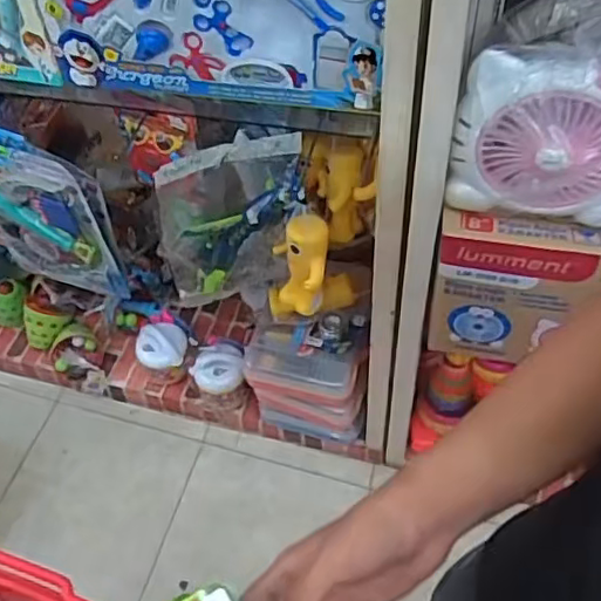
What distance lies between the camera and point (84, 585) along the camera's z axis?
4.617 feet

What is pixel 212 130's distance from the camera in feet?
3.757

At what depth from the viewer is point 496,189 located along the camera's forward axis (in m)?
0.953

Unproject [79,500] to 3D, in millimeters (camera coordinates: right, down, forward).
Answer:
(-484, 427, 1534)

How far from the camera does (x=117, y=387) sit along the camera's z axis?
164.2cm

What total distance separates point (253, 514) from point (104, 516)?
1.044 feet

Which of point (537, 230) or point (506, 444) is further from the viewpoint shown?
point (537, 230)

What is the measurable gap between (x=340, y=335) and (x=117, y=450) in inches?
23.84

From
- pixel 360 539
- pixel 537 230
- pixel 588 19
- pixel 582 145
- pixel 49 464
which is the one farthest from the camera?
pixel 49 464

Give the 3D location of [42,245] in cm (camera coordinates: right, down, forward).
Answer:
(-50.5, -11.0, 130.4)

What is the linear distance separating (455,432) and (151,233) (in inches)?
54.28

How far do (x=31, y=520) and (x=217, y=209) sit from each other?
0.791 m

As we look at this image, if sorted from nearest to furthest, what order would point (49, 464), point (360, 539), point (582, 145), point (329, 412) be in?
1. point (360, 539)
2. point (582, 145)
3. point (329, 412)
4. point (49, 464)

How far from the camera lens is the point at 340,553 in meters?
0.454

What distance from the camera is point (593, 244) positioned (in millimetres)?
953

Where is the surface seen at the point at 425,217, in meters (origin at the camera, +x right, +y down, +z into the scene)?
(0.192, -0.132, 1.051)

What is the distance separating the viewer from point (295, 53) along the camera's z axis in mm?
890

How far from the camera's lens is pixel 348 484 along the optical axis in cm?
156.9

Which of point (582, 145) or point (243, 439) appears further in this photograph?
point (243, 439)

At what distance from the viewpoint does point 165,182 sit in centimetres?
101.6

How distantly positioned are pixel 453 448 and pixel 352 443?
110.7cm

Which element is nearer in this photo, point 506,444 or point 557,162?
point 506,444

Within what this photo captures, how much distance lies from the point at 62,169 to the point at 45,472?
77.4 cm
